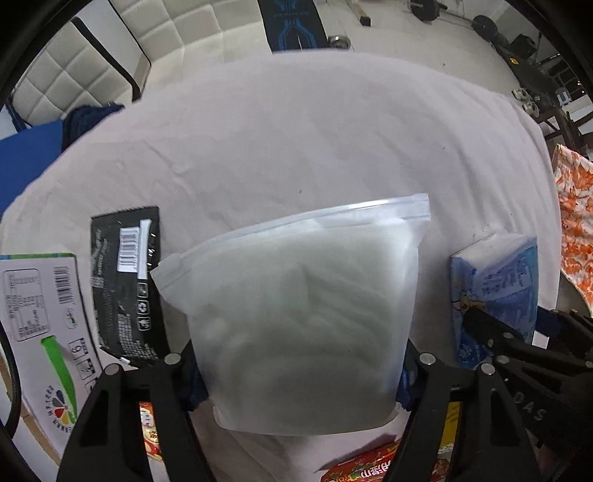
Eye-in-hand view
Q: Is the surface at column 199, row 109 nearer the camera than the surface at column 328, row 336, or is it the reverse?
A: the surface at column 328, row 336
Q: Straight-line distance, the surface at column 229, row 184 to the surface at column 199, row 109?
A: about 6.2 centimetres
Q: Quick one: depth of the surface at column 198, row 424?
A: about 12.7 centimetres
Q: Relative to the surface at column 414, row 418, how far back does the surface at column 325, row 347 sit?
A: about 2.7 centimetres
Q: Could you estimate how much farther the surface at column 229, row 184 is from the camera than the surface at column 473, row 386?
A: about 6.6 centimetres
